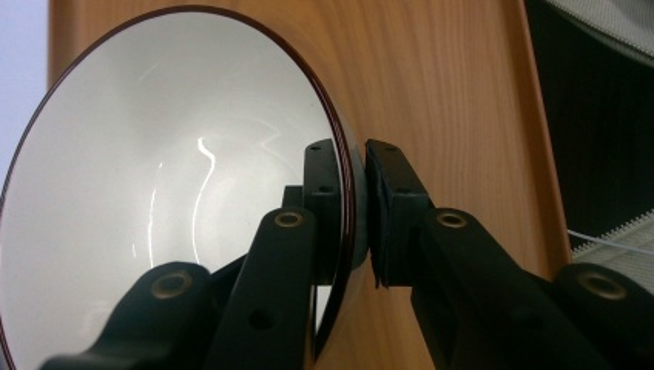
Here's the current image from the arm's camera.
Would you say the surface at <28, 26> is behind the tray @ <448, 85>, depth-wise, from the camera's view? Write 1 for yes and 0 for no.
1
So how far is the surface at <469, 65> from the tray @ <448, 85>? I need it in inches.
Roughly 0.6 inches in a straight line.
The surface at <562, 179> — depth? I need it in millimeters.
Roughly 179 millimeters.
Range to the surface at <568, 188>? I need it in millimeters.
Around 179 millimeters.
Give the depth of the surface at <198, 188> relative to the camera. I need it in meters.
The depth is 0.175 meters.
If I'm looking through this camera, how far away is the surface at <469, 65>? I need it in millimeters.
It's roughly 176 millimeters from the lens.
